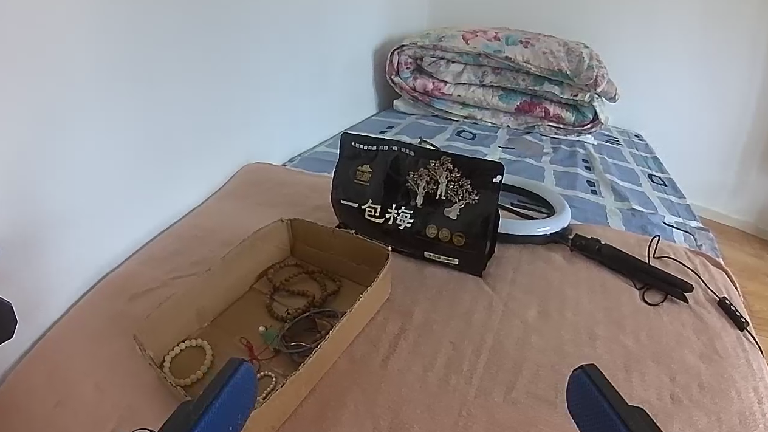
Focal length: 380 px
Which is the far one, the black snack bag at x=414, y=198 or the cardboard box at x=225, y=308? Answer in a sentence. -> Checking the black snack bag at x=414, y=198 against the cardboard box at x=225, y=308, the farther from the camera turns out to be the black snack bag.
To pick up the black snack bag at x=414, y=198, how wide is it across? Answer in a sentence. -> The true width of the black snack bag at x=414, y=198 is 14.6 cm.
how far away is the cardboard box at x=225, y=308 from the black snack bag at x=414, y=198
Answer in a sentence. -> The straight-line distance between the black snack bag at x=414, y=198 and the cardboard box at x=225, y=308 is 28.0 cm.
